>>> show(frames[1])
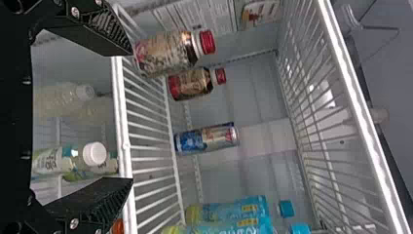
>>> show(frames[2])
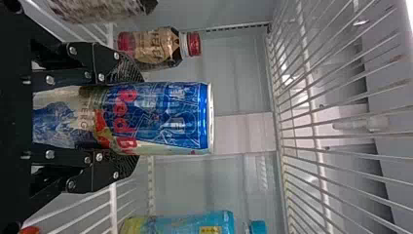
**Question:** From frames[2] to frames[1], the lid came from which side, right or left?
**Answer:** right

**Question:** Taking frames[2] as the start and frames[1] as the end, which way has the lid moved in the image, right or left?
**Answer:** left

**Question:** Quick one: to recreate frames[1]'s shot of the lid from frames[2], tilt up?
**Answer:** yes

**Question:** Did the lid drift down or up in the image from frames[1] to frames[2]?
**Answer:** up

